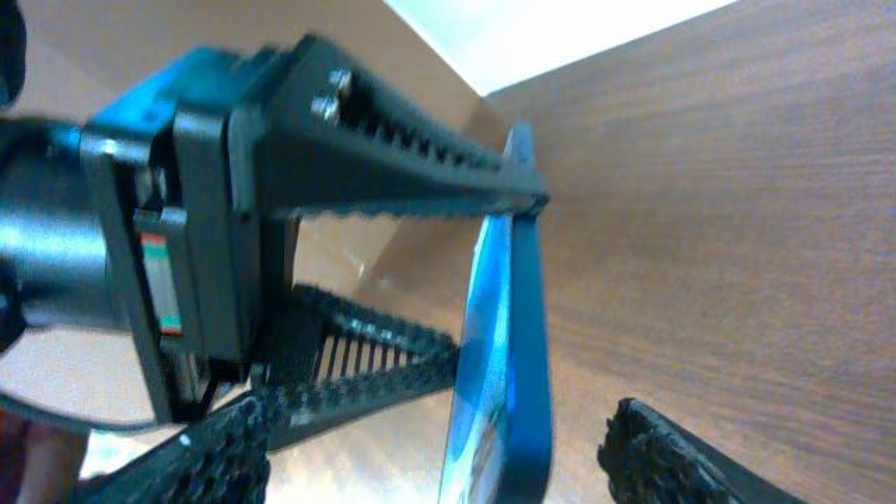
Straight-line range from the fingertips to the slim rectangular blue-screened phone: 1 inch.
